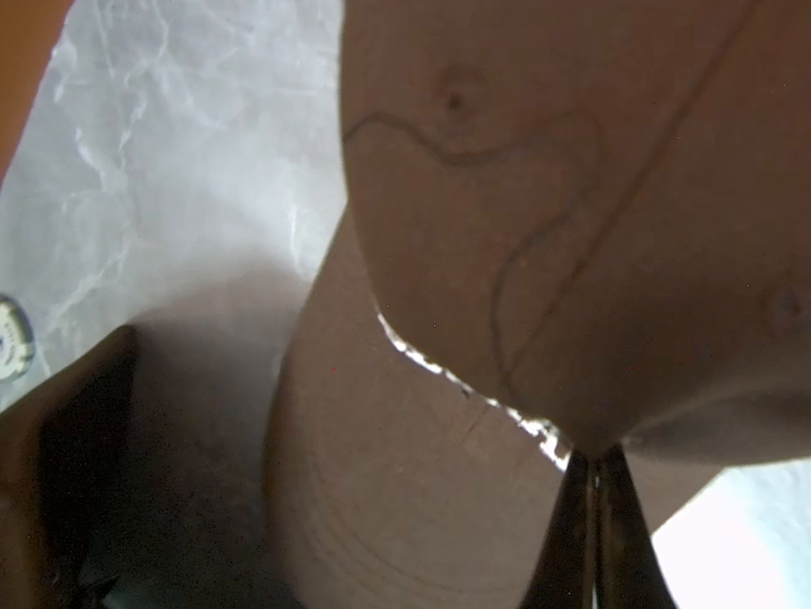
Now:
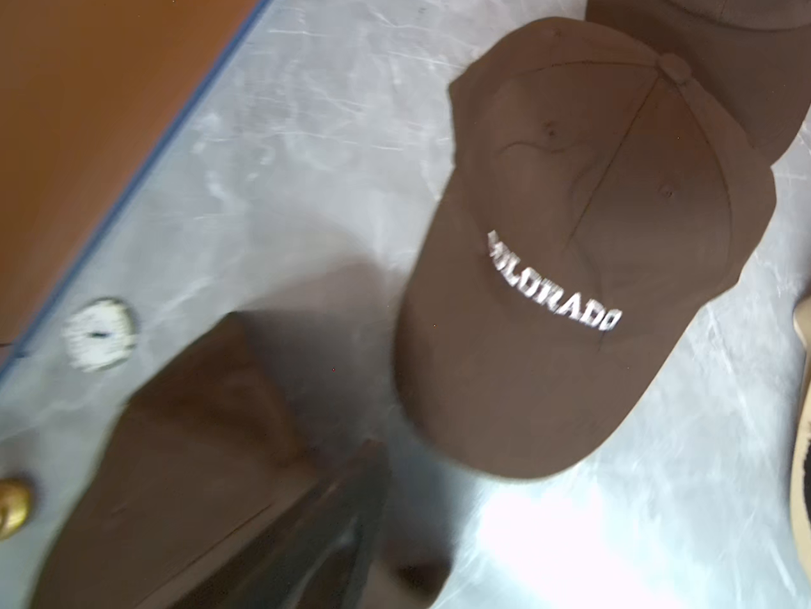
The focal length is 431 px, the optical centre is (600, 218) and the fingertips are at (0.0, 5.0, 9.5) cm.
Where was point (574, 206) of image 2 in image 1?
[506, 322]
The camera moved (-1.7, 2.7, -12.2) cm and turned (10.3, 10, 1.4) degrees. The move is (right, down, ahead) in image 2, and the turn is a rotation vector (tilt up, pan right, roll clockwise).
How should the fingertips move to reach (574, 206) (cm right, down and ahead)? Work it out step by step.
Match in image 1: (506, 322)
Lens distortion: small
With the camera's turn undone = (506, 322) rotated by (-10.3, -10, -1.4) degrees = (418, 421)
Parallax in y = 421 − 206 = 215 px
Pixels from centre = 421 − 218 = 203 px
Depth = (focal length × move down − pixels from centre × move ahead) ÷ parallax = (431 × 2.7 − 203 × (-12.2)) ÷ 215 = (1163.7 − (-2476.6)) ÷ 215 = 3640.3 ÷ 215 = 16.9 cm
Right of the camera = (x − centre x) × depth ÷ focal length = (574 − 600) × 16.9 ÷ 431 = -1.0 cm
Down from the camera = (y − centre y) × depth ÷ focal length = (206 − 218) × 16.9 ÷ 431 = -0.5 cm
Offset = (right, down, depth) − fingertips = (-1.0, -0.5, 16.9) − (0.0, 5.0, 9.5) = (-1.0, -5.5, 7.4) cm
Would closing now pinch that exact spot? no
